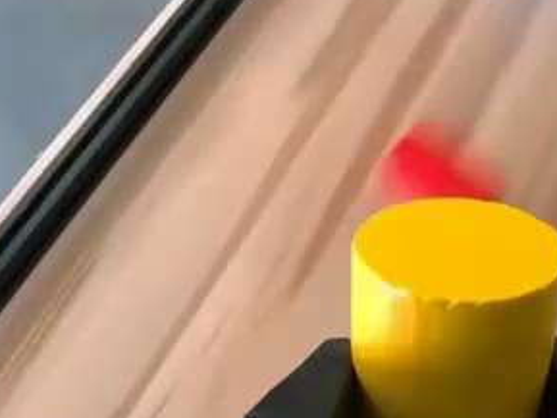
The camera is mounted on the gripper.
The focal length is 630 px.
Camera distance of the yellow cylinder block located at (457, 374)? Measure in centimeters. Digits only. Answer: 7.4
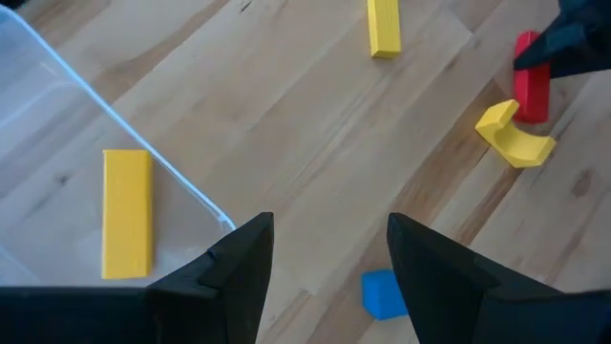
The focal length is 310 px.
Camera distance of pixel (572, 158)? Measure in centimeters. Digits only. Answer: 33.1
